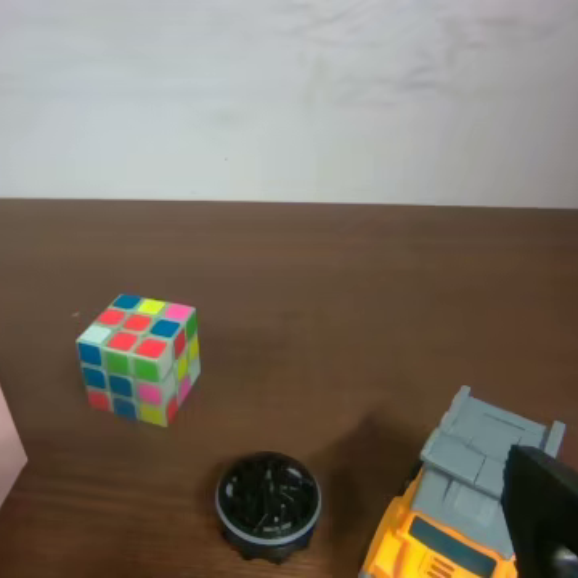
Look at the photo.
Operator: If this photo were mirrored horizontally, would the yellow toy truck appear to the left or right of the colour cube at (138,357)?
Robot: left
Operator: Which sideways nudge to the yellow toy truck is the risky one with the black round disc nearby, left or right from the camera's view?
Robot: left
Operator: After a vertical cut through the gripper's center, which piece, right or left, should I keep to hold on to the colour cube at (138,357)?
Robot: left
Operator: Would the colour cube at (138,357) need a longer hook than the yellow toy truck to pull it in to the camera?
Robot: yes
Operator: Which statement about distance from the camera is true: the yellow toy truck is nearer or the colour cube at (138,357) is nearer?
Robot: the yellow toy truck is nearer
